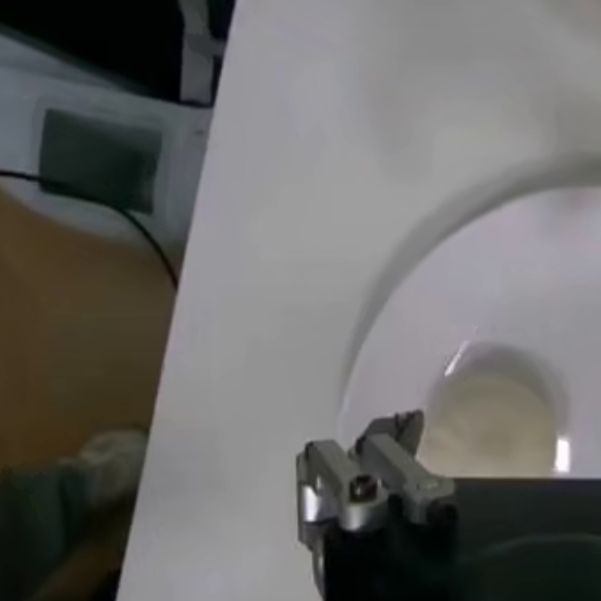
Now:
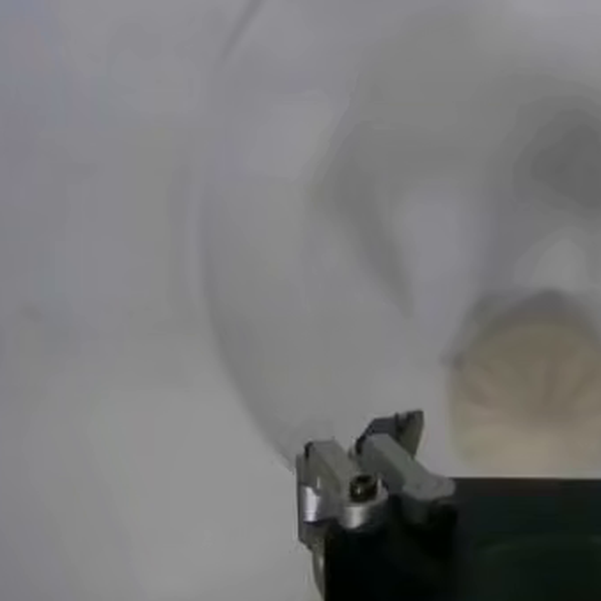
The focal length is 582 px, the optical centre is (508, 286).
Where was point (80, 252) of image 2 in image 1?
[240, 442]
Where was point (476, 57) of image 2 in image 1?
[541, 306]
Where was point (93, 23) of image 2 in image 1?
[267, 277]
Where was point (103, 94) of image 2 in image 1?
[269, 327]
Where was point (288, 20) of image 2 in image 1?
[409, 287]
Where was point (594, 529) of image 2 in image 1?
on the gripper
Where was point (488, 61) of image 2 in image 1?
[550, 309]
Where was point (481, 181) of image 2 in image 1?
[542, 397]
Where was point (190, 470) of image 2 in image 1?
out of view
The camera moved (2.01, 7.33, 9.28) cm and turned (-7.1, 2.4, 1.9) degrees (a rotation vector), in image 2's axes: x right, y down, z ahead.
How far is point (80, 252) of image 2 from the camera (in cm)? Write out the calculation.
Same point in image 1: (240, 442)
Lens distortion: small
Corrected for the turn = (240, 442) rotated by (7.1, -2.4, -1.9) degrees = (221, 378)
Disparity in x = 221 - 80 = 141 px
Pixels from centre = 221 - 508 = -287 px
Depth = (focal length · move right - pixels from centre · move ahead) / disparity = (582 · 2.01 - (-287) · 9.28) / 141 = (1169.82 - (-2663.36)) / 141 = 3833.18 / 141 = 27.2 cm
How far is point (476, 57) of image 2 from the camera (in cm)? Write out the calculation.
Same point in image 1: (541, 306)
Lens distortion: small
Corrected for the turn = (541, 306) rotated by (7.1, -2.4, -1.9) degrees = (516, 233)
Disparity in y = 233 - 57 = 176 px
Pixels from centre = 233 - 286 = -53 px
Depth = (focal length · move down - pixels from centre · move ahead) / disparity = (582 · 7.33 - (-53) · 9.28) / 176 = (4266.06 - (-491.84)) / 176 = 4757.9 / 176 = 27.0 cm
